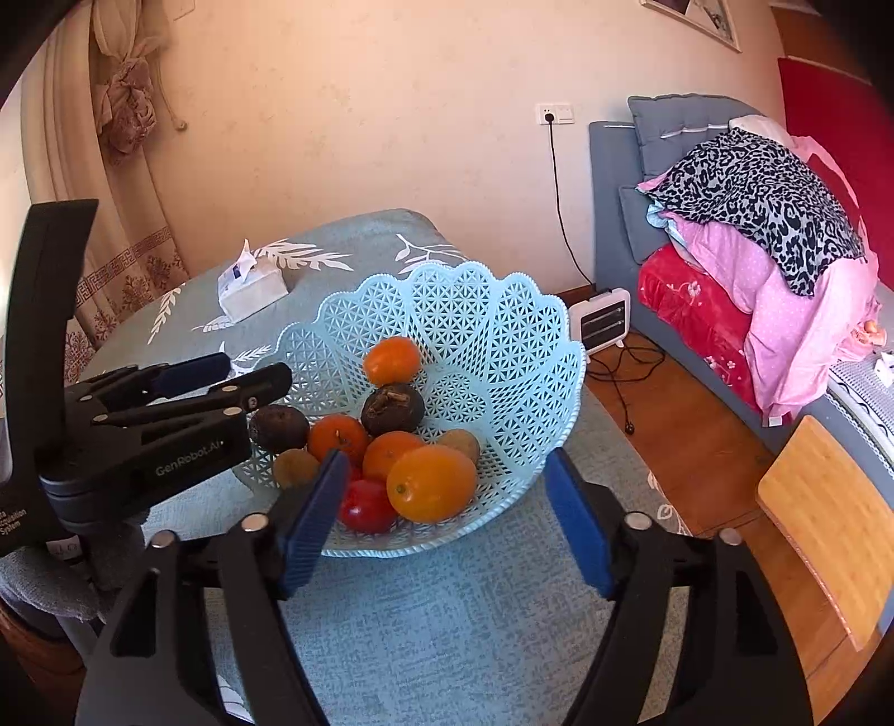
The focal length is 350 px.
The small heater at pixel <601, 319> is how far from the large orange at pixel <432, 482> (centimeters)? 129.4
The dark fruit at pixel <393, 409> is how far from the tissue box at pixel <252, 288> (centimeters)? 32.1
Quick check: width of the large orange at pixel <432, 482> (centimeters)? 4.0
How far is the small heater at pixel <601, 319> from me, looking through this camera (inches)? 48.9
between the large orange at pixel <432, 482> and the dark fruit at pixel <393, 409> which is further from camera dark fruit
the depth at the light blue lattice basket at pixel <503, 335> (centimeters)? 23.4
